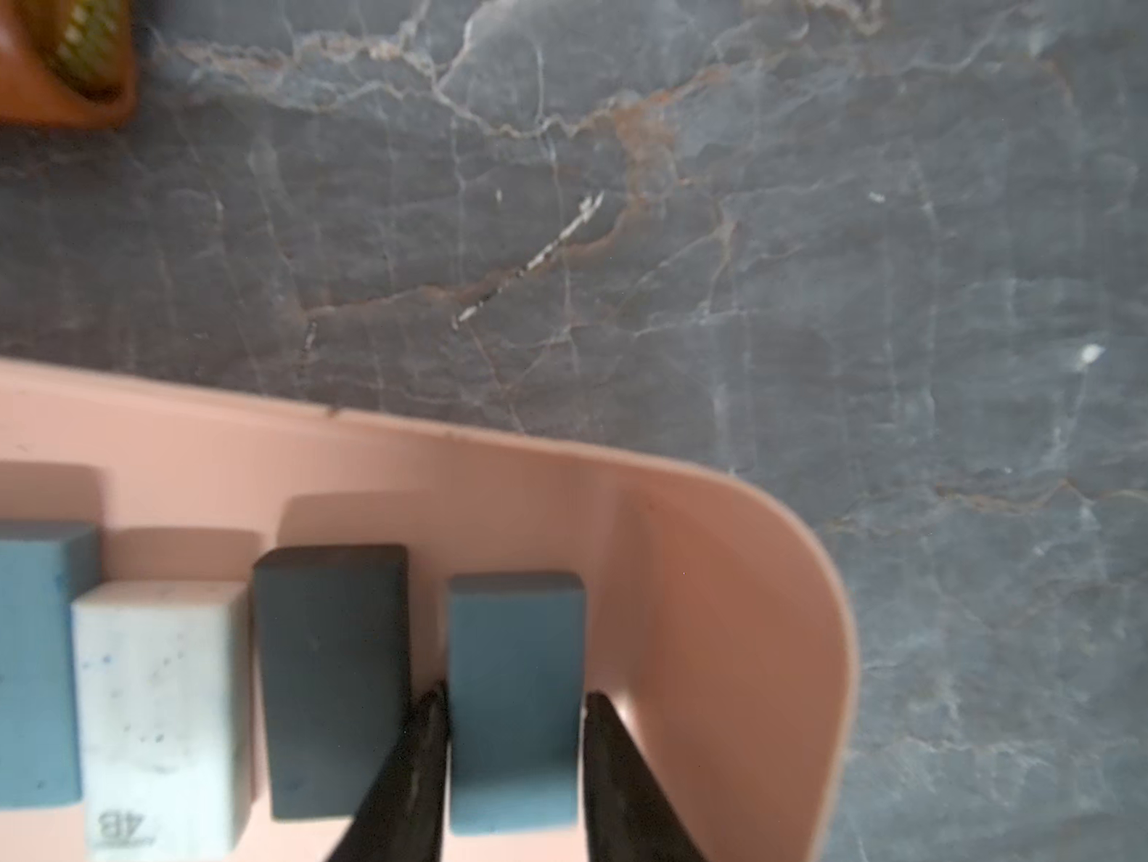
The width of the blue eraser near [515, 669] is 2.4 centimetres.
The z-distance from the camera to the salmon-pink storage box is 9.0 centimetres.
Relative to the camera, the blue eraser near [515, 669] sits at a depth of 8.8 centimetres.
